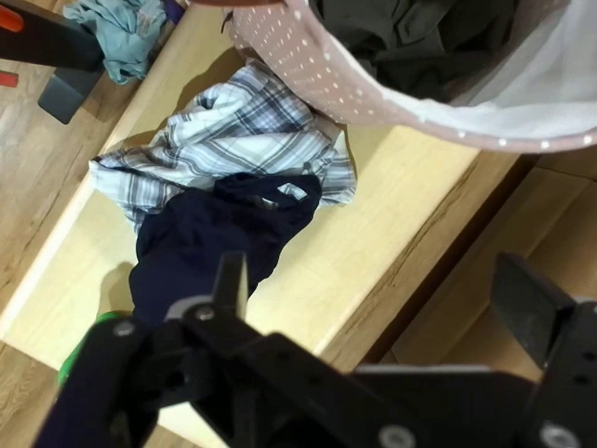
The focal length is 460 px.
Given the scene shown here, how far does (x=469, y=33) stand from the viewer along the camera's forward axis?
1.687 feet

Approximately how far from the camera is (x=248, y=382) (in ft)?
0.30

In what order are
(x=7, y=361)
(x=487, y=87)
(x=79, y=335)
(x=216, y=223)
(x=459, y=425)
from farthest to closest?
(x=7, y=361) → (x=79, y=335) → (x=216, y=223) → (x=487, y=87) → (x=459, y=425)

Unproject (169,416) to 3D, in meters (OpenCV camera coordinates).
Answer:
(-0.238, 0.355, 0.833)

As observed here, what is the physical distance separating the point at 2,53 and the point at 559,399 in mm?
706

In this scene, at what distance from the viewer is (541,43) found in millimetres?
456

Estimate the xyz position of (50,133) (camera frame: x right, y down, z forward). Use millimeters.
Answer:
(-621, -226, 1125)

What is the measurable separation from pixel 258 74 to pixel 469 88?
257 millimetres

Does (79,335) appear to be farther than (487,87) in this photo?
Yes

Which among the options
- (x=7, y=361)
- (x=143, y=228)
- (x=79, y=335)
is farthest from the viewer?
(x=7, y=361)

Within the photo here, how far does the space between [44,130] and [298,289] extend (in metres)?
0.80

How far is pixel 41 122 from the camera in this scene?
1.12 metres

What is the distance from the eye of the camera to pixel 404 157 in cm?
74.0

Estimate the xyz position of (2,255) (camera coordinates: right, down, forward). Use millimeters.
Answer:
(-787, 84, 1195)

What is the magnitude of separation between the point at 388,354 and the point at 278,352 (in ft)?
3.92

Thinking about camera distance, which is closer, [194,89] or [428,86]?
[428,86]

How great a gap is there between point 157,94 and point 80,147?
56.5 cm

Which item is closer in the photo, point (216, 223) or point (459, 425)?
point (459, 425)

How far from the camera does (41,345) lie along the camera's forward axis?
77.7cm

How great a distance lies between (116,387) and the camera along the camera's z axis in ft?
0.29

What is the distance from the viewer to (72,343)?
0.78 metres

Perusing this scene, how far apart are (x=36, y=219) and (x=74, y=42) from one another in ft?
1.86

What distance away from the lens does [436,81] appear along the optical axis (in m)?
0.55
